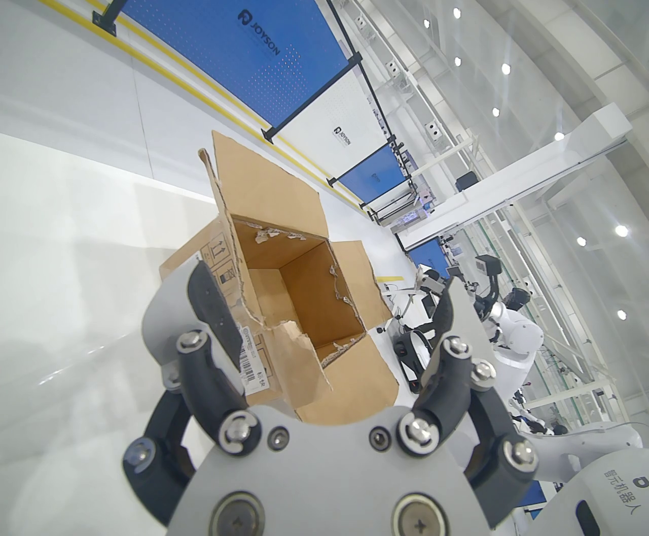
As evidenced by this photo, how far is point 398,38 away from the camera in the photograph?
635.9 centimetres

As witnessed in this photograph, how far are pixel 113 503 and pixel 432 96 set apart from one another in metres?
9.089

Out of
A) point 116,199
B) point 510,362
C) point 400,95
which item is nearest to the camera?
point 116,199

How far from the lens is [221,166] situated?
1.065ft

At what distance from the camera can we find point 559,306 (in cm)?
638.2

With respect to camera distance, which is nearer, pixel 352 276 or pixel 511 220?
pixel 352 276

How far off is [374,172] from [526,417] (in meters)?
4.752

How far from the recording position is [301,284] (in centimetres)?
60.0

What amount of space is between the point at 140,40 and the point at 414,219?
611.2 centimetres

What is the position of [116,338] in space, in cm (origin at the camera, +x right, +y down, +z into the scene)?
(-26.5, 8.7, 28.8)

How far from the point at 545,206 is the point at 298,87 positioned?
316.79 inches

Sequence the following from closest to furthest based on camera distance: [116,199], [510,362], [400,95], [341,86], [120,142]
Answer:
[116,199] < [510,362] < [120,142] < [341,86] < [400,95]

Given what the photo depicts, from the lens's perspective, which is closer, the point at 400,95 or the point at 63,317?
the point at 63,317

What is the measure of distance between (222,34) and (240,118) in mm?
660

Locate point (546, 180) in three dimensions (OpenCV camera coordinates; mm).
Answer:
(5066, -2056, 5379)

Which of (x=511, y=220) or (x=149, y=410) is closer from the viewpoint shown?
(x=149, y=410)

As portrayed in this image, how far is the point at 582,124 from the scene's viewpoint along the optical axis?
4.729 meters

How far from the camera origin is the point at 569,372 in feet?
21.421

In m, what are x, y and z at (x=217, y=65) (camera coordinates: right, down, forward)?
(-0.868, -1.560, 1.767)

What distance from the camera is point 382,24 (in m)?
6.137

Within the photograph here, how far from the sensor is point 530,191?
5613 mm

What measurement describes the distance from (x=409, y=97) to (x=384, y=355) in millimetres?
7007

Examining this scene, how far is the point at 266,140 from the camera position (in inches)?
98.46
